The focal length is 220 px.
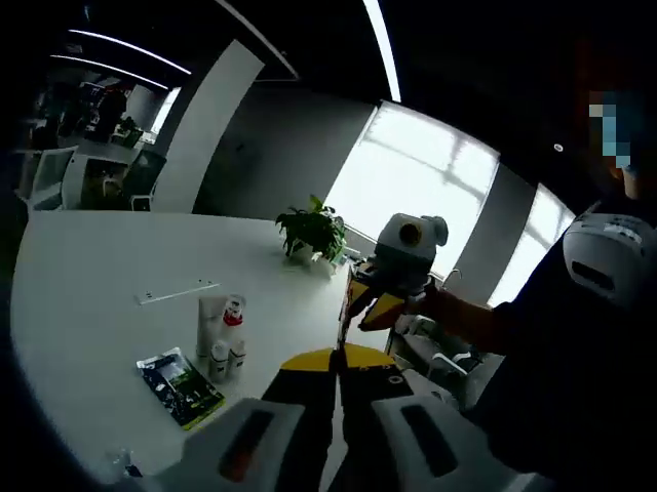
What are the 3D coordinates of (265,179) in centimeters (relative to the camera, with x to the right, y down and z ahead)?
(-96.9, -95.8, 293.6)

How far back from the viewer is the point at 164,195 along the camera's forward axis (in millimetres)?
2132

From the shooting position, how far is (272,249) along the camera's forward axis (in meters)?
1.17

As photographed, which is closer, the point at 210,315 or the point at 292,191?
the point at 210,315

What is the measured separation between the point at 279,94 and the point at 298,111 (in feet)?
1.96

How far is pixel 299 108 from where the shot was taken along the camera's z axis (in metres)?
2.75

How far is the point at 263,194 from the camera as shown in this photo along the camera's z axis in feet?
9.70

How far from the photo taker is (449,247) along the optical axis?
2279mm

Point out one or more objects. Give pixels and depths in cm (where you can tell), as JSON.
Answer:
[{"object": "dark packet", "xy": [180, 386], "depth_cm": 26.0}, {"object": "white table", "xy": [92, 296]}, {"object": "potted plant", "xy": [312, 233], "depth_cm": 110.6}]

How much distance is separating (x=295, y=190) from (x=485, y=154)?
2.56 meters

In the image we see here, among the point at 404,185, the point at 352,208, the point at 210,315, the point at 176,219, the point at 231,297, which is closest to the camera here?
the point at 210,315

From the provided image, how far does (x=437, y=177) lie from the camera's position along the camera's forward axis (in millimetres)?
2287

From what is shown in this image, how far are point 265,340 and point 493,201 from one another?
2.68 meters

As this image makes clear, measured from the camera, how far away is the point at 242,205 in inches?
120.96

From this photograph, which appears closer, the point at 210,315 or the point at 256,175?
the point at 210,315

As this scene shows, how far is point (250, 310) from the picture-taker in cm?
61.3

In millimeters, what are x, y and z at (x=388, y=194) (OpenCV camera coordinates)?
(678, -624, 2502)

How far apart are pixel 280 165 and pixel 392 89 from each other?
1.81 meters
